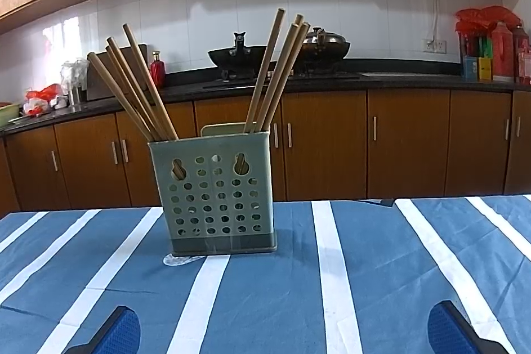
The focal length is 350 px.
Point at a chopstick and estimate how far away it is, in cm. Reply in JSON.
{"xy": [306, 26], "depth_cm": 28.2}
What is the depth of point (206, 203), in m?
0.387
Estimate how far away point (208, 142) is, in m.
0.355
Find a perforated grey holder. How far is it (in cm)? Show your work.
Pixel: (215, 211)
Edges: (208, 125), (217, 254)
Span in the image = sqrt((217 - 208)^2 + (254 - 125)^2) = 129 px
Actual span: about 15.7 cm
Depth = focal length * actual span / span in the image = 350 * 15.7 / 129 = 42.6 cm
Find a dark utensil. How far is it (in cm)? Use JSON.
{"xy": [236, 61], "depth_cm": 155.4}
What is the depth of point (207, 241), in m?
0.408
